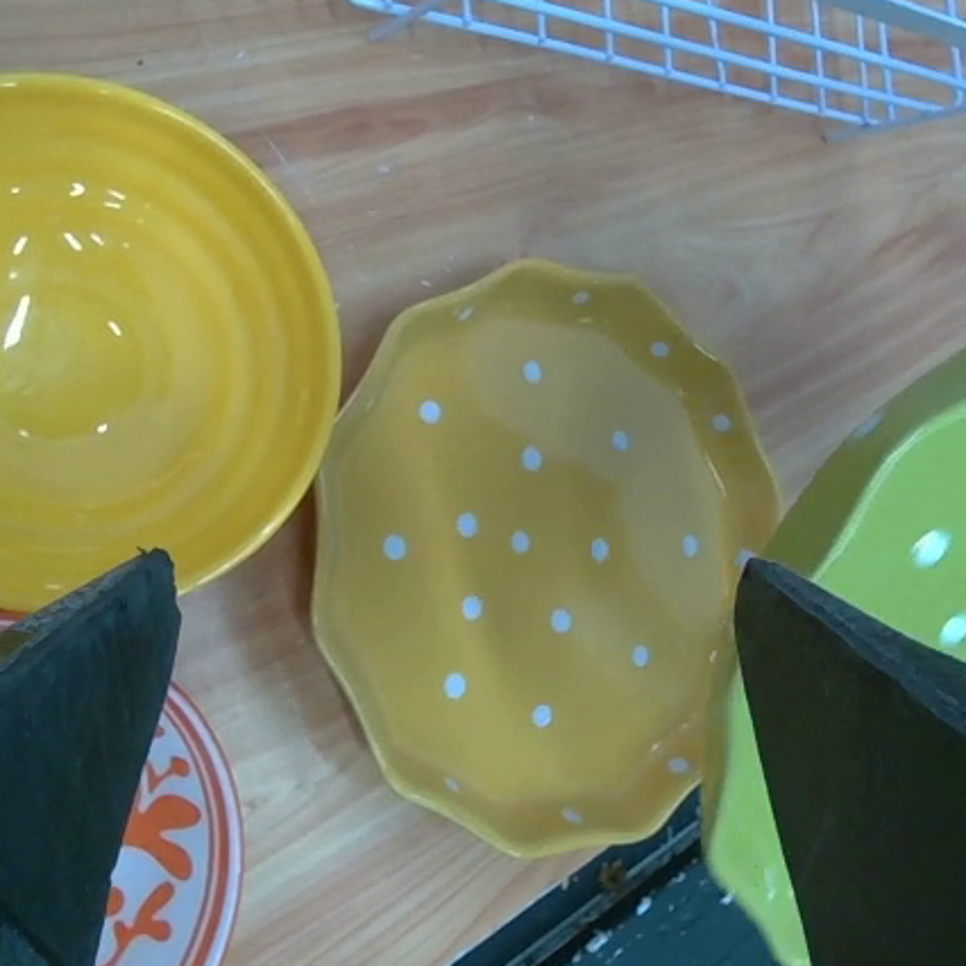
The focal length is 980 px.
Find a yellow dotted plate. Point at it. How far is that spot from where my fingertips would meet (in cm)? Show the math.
Where the fingertips would meet: pixel (455, 576), depth ≈ 14.9 cm
Yellow dotted plate: pixel (549, 497), depth ≈ 33.8 cm
Ahead = object depth − fingertip depth = 33.8 − 14.9 = 18.9 cm
Right of the fingertips ≈ 3.1 cm
Down from the fingertips ≈ -0.5 cm
Straight-line distance = √(ahead² + right² + down²) = √(18.9² + 3.1² + (-0.5)²) = 19.2 cm
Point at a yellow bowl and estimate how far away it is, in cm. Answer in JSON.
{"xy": [48, 327], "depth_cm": 24.8}
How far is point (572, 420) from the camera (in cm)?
34.6
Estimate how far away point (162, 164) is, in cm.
24.7
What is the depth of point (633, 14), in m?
0.394
